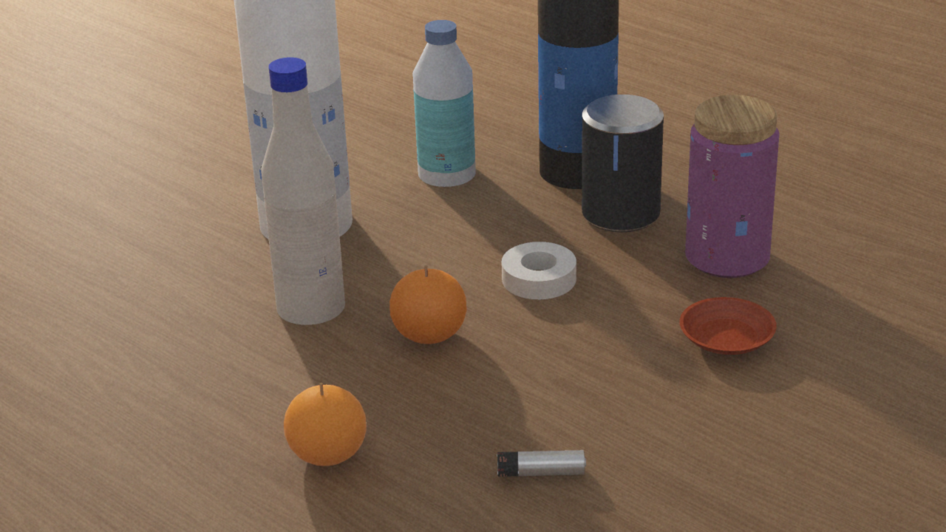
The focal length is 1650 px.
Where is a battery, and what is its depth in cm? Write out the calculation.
Location: (541, 463)
Endpoints: (497, 464), (585, 462)
Span in the image = √((585 − 497)² + (464 − 462)²) = 88 px
Actual span ≈ 6.5 cm
Depth = focal length × actual span ÷ span in the image = 1650 × 6.5 ÷ 88 = 121.9 cm
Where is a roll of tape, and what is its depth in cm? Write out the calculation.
Location: (539, 281)
Endpoints: (502, 270), (576, 270)
Span in the image = 576 − 502 = 74 px
Actual span ≈ 6.5 cm
Depth = focal length × actual span ÷ span in the image = 1650 × 6.5 ÷ 74 = 144.9 cm
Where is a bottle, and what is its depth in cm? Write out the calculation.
Location: (444, 109)
Endpoints: (440, 20), (447, 186)
Span in the image = √((447 − 440)² + (186 − 20)²) = 166 px
Actual span ≈ 16.4 cm
Depth = focal length × actual span ÷ span in the image = 1650 × 16.4 ÷ 166 = 163.0 cm
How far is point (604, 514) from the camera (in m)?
1.201
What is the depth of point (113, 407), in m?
1.330
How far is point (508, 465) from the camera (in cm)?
123.0
